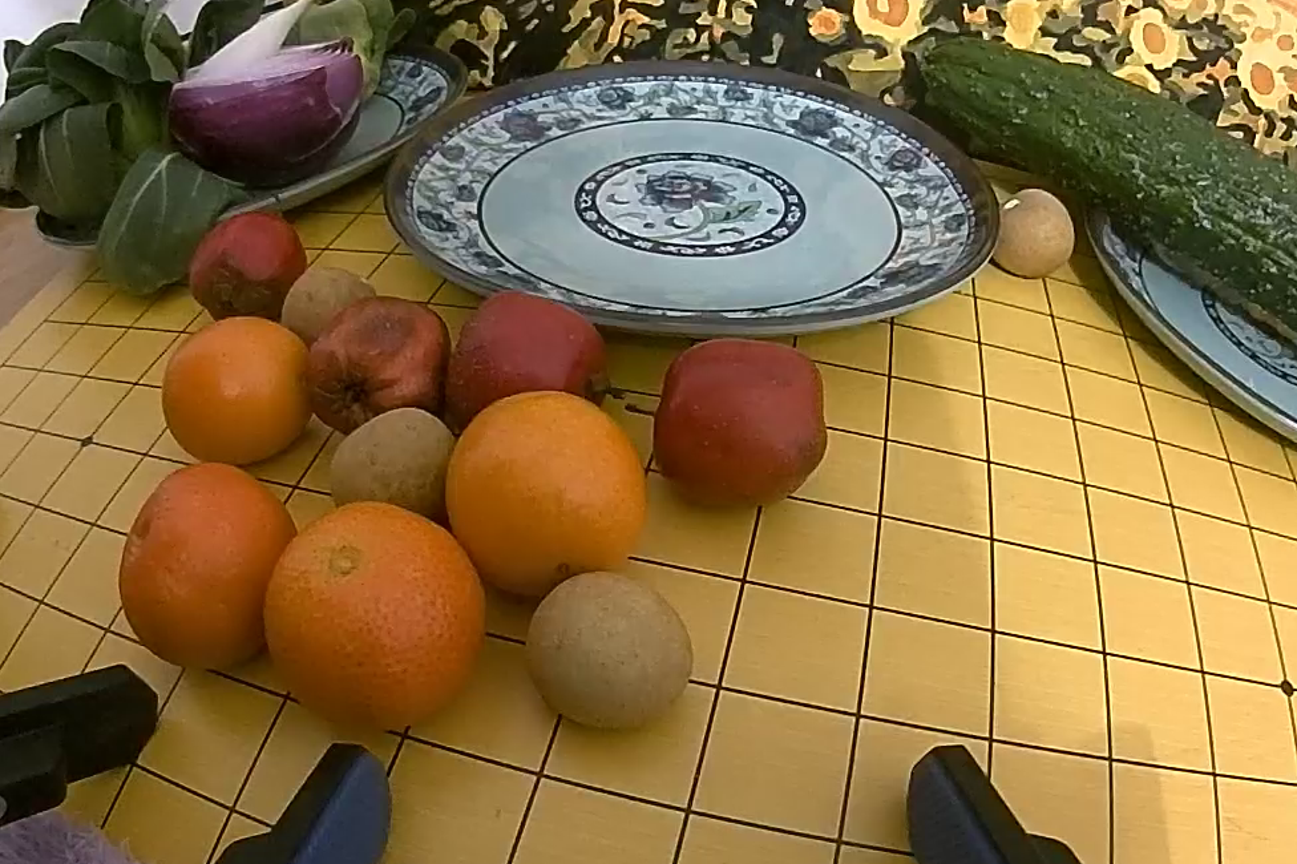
If the orange seen at (371, 601) were mistakenly moved to exactly where the kiwi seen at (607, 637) is, would it shift to the left or right?

Right

Which side of the orange seen at (371, 601) needs a block so the kiwi can't slide sideways into it, right or left, from the camera's view?

Right

